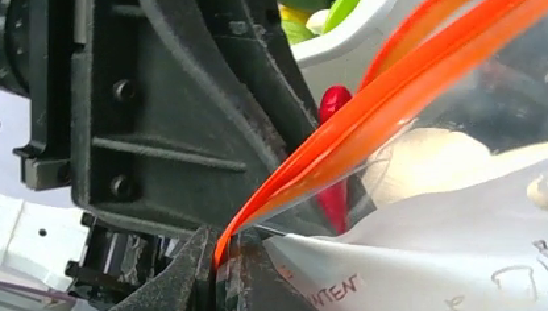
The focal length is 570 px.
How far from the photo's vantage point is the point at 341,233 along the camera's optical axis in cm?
14.0

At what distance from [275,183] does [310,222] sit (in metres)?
0.013

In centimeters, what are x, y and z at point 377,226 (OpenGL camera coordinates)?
(2.4, -1.7, -13.7)

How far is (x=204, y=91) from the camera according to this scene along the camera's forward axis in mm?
154

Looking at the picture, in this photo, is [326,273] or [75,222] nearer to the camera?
[326,273]

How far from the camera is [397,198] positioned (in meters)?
0.138

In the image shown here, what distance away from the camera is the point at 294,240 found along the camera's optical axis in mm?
134

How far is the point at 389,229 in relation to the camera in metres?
0.135

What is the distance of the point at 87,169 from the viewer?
168 millimetres

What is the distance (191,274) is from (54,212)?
1.379ft

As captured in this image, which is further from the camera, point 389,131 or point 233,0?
point 233,0

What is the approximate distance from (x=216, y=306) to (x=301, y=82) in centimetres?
8.7

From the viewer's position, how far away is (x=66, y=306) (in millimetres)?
824

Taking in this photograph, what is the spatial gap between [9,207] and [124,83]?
358 millimetres

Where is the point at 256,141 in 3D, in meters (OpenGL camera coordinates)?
(-0.005, 0.004, -0.152)

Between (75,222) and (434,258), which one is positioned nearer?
(434,258)

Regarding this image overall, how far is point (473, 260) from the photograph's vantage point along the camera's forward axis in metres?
0.124
